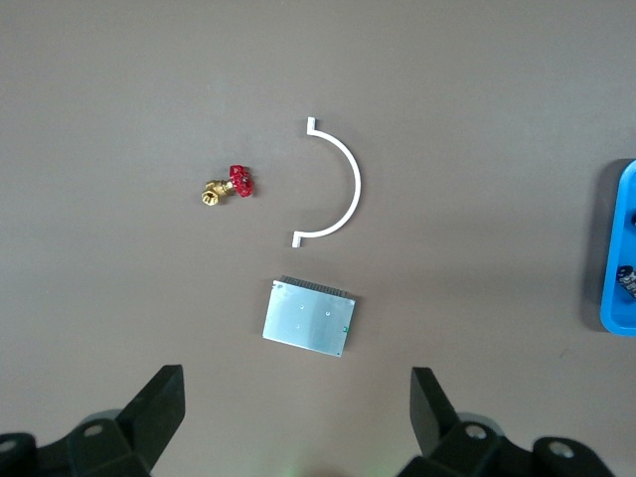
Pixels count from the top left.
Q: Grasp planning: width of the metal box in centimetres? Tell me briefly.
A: About 13.1 cm, judging by the image.
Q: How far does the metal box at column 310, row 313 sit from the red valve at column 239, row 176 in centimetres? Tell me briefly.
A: Approximately 23.6 cm.
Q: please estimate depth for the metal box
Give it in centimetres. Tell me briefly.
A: About 60.4 cm from the camera.
